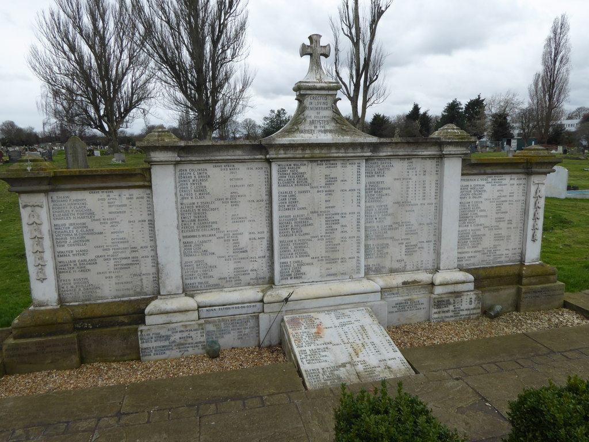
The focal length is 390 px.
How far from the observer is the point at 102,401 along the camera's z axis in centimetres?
408

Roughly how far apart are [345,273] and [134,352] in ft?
10.1

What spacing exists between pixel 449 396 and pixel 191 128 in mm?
28984

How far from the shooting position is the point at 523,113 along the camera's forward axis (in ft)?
141

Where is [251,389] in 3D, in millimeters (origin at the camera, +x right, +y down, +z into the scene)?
(-473, 1832, 4234)

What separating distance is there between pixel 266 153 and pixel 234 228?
3.63 feet

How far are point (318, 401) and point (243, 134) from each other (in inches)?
1399

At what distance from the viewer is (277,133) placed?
516 centimetres

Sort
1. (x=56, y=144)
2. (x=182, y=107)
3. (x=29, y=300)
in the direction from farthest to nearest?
1. (x=56, y=144)
2. (x=182, y=107)
3. (x=29, y=300)

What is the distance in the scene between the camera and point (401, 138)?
5.80m

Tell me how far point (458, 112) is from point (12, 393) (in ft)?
161

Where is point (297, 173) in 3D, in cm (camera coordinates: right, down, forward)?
(4, -66, 541)

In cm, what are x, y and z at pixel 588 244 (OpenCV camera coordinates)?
(751, 61, 995)

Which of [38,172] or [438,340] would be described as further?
[438,340]

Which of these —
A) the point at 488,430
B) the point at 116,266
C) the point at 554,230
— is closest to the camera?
the point at 488,430

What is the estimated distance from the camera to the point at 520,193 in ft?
20.9

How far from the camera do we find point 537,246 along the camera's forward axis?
6.45m

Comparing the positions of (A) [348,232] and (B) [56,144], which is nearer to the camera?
(A) [348,232]

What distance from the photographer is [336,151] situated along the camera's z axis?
214 inches

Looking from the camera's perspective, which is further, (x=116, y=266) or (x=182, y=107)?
(x=182, y=107)

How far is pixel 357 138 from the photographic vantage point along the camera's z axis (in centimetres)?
545

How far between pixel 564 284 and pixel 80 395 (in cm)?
731

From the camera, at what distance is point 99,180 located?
16.1 feet
